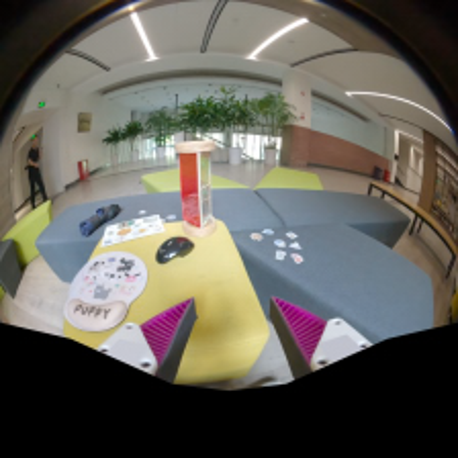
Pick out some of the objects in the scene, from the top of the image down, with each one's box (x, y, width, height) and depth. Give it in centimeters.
- green potted plant: [217, 86, 41, 80], 345.3 cm
- green potted plant: [256, 92, 40, 74], 353.7 cm
- green potted plant: [145, 108, 35, 49], 501.5 cm
- green potted plant: [123, 121, 20, 38], 486.2 cm
- green potted plant: [102, 127, 21, 39], 466.2 cm
- red display tower: [176, 141, 41, 96], 38.6 cm
- sticker sheet: [100, 215, 66, 32], 50.9 cm
- dark blue folded umbrella: [80, 215, 22, 22], 58.5 cm
- black computer mouse: [155, 237, 39, 27], 40.8 cm
- small sticker: [276, 249, 10, 11], 49.8 cm
- sticker sheet: [63, 251, 84, 80], 27.6 cm

